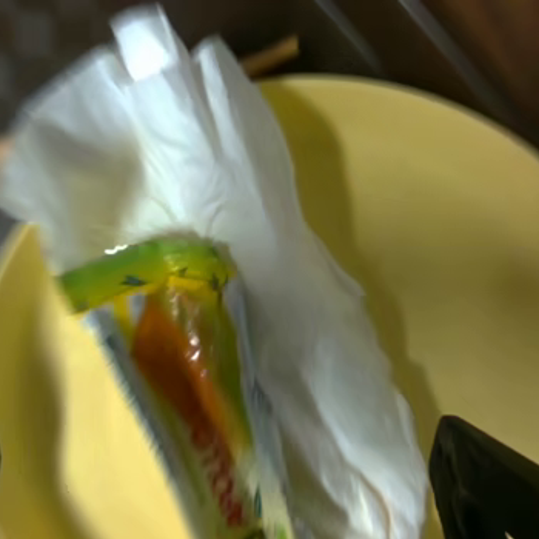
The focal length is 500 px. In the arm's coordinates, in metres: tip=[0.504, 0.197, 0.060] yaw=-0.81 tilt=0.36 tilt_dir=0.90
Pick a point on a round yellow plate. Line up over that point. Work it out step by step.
Round yellow plate: at (464, 231)
Where the gripper would land: (214, 404)
Offset right in the picture ≈ 0.071 m
Offset up in the picture ≈ 0.044 m
Picture right, in the arm's axes = (cos(yaw), sin(yaw)) = (cos(-0.81), sin(-0.81)) = (0.689, -0.724)
Picture up, in the arm's axes = (-sin(yaw), cos(yaw)) = (0.724, 0.689)
Move = offset right × picture right + offset up × picture up = 0.071 × (0.689, -0.724) + 0.044 × (0.724, 0.689) = (0.081, -0.021) m
Target = tip + move = (0.504, 0.197) + (0.081, -0.021) = (0.585, 0.176) m
Length of the move = √(0.081² + (-0.021)²) = 0.084 m
Lined up to begin with (within 0.02 m)? 0.084 ≥ 0.02, so no
